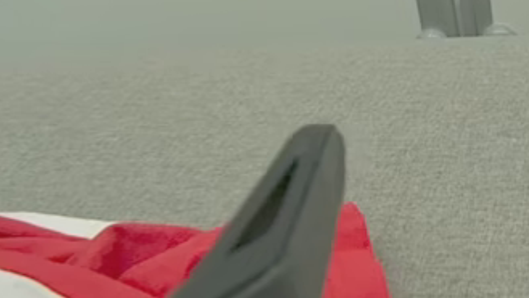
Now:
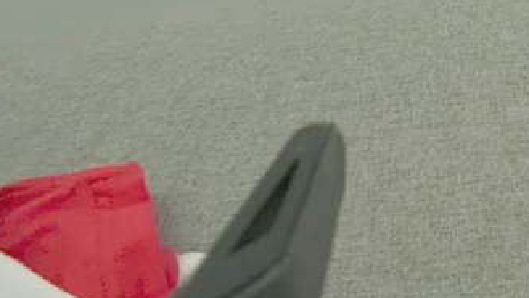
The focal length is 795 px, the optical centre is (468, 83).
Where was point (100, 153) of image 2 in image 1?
hidden
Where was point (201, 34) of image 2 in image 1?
[400, 75]
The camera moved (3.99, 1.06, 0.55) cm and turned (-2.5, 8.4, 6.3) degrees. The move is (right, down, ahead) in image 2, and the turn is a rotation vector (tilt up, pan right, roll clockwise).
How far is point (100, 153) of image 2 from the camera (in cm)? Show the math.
In image 1: hidden, so can't triangulate
Depth: about 33.2 cm
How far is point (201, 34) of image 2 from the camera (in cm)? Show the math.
In image 1: (400, 75)
Lens distortion: small
Corrected for the turn = (400, 75) rotated by (2.5, -8.4, -6.3) degrees = (278, 54)
Shift in x = 278 - 201 = 77 px
Pixels from centre = 278 - 468 = -190 px
Depth = (focal length * move right - pixels from centre * move ahead) / shift = (795 * 3.99 - (-190) * 0.55) / 77 = (3172.05 - (-104.5)) / 77 = 3276.55 / 77 = 42.6 cm
